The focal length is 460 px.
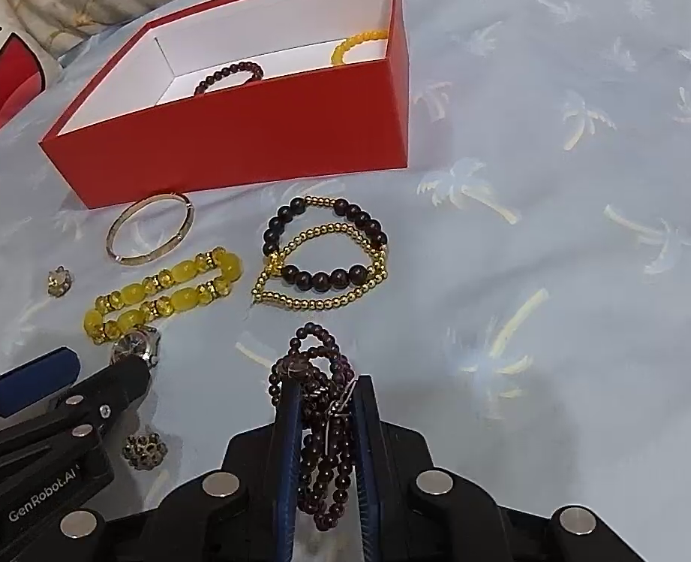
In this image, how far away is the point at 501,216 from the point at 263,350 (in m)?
0.122

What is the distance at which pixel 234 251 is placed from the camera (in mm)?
232

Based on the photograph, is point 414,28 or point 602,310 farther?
point 414,28

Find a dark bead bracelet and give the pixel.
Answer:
[229,77]

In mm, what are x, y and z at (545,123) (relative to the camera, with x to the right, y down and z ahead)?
(115, -90, 239)

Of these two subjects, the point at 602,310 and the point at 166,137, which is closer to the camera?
the point at 602,310

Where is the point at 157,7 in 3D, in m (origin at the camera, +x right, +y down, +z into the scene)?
(-0.252, -0.374, 0.517)

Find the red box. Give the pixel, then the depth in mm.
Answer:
(250, 143), 236 mm

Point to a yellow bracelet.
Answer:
(359,47)

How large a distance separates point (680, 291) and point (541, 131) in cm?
12.1

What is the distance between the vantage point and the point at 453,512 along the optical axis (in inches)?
2.65

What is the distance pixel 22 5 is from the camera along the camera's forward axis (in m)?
0.493

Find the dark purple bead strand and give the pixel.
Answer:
[322,436]

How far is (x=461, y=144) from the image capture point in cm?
24.2

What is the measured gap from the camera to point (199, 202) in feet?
0.863

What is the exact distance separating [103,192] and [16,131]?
33.1 centimetres

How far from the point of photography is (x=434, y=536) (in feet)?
0.220

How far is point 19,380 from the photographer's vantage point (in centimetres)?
17.0

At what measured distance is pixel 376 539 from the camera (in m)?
0.066

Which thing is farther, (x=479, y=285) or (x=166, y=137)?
(x=166, y=137)

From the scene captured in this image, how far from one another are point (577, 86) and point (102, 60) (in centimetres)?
51.4
